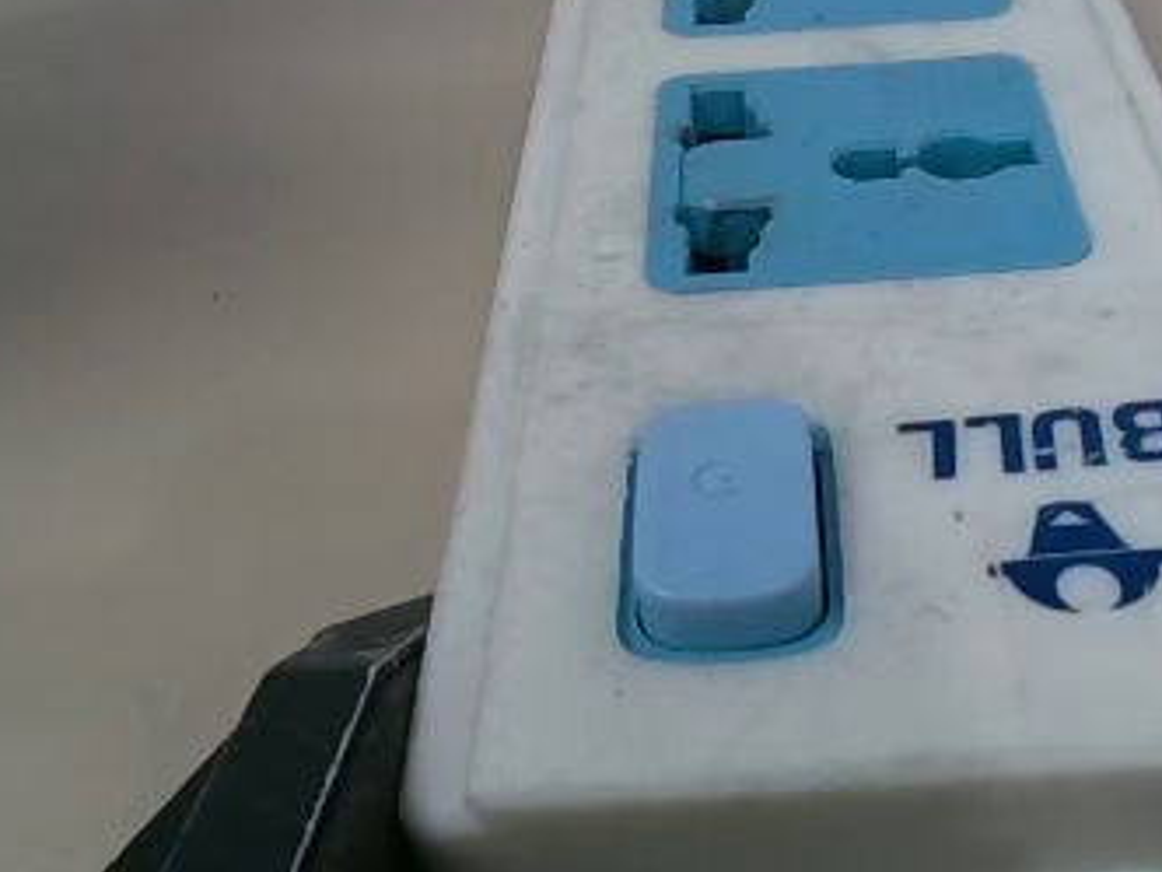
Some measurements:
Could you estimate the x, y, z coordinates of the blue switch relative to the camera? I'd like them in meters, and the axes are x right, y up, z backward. (-0.003, -0.001, -0.076)
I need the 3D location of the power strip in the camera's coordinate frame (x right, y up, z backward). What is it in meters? (0.007, -0.007, -0.074)
